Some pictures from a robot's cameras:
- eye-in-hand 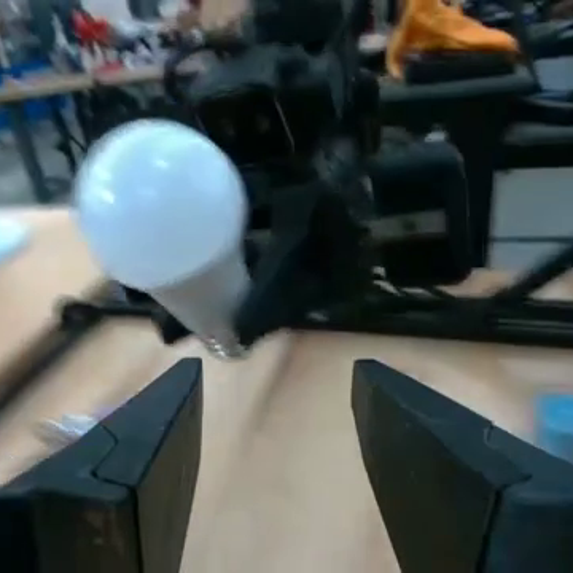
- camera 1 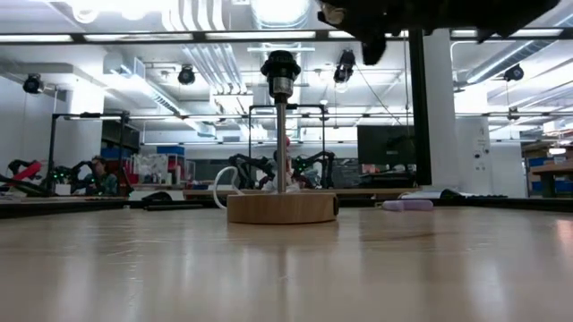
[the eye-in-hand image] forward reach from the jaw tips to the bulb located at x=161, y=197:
62 mm
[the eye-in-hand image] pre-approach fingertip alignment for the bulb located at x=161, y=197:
left 32 mm; up 28 mm
